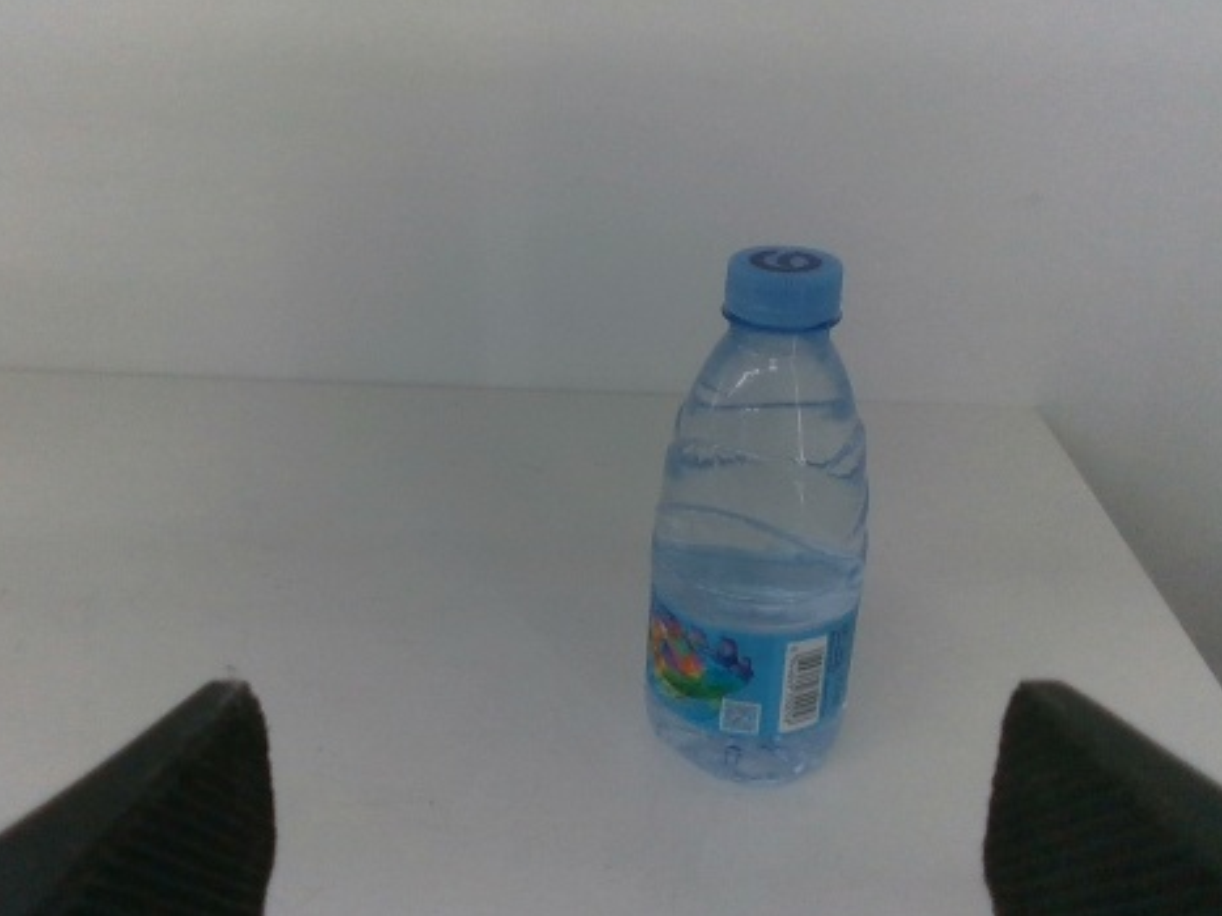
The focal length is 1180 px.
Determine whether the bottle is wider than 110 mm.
no
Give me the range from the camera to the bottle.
342 mm
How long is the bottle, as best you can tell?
166 mm
